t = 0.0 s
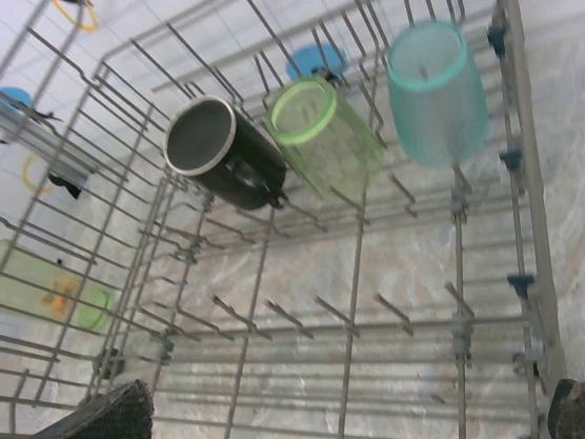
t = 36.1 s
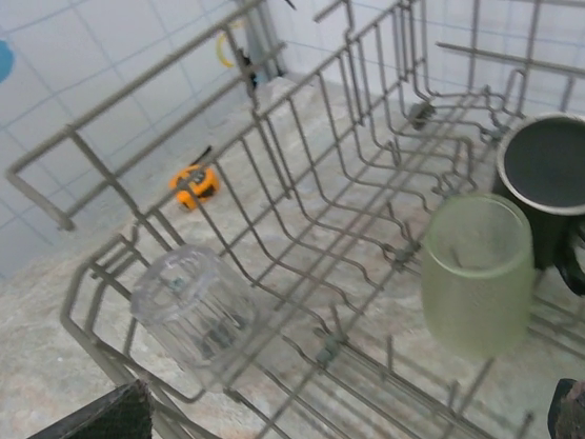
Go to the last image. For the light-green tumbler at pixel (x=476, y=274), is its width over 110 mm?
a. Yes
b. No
b. No
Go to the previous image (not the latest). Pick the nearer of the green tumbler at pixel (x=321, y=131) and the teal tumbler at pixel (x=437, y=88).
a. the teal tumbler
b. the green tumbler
a. the teal tumbler
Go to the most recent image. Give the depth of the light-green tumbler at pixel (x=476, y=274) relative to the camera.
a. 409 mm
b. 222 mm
b. 222 mm
